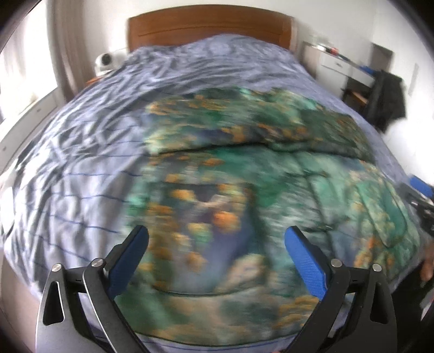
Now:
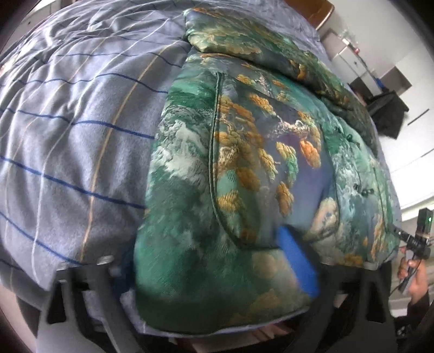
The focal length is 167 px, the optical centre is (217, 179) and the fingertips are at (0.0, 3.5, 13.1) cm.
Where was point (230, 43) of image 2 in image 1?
[170, 142]
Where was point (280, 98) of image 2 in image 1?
[203, 180]
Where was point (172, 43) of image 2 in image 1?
[136, 152]
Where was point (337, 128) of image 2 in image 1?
[284, 172]
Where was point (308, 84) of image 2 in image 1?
[248, 141]
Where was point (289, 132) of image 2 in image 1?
[203, 210]
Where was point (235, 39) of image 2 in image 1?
[175, 135]
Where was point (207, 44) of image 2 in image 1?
[154, 150]
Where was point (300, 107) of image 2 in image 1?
[226, 177]
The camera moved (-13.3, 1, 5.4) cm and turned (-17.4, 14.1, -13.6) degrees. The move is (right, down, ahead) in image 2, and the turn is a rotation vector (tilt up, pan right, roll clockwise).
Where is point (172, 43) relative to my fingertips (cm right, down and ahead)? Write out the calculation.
Same point in image 1: (136, 152)
Lens distortion: large, but it has little effect on this depth
With the camera's turn undone = (136, 152) rotated by (17.4, -14.1, 13.6) degrees = (80, 53)
Disparity in x = 80 - 172 = -92 px
Pixels from centre = 80 - 217 = -137 px
Depth = (focal length × move right - pixels from centre × move ahead) / disparity = (167 × (-13.3) - (-137) × 5.4) / (-92) = (-2221.1 - (-739.8)) / (-92) = -1481.3 / (-92) = 16.1 cm
Right of the camera ≈ -5.9 cm
Down from the camera ≈ -18.2 cm
From the fingertips = (right, down, depth) - fingertips = (-5.9, -18.2, 16.1) - (0.0, 3.5, 13.1) = (-5.9, -21.7, 3.0) cm
Between the fingers? no
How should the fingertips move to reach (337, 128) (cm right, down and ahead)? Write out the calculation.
Same point in image 1: (284, 172)
Lens distortion: too large to triangulate
Estimated depth ≈ 19.9 cm
Right of the camera ≈ 18.5 cm
Down from the camera ≈ -7.9 cm
From the fingertips = (right, down, depth) - fingertips = (18.5, -7.9, 19.9) - (0.0, 3.5, 13.1) = (18.5, -11.4, 6.8) cm
Between the fingers? no
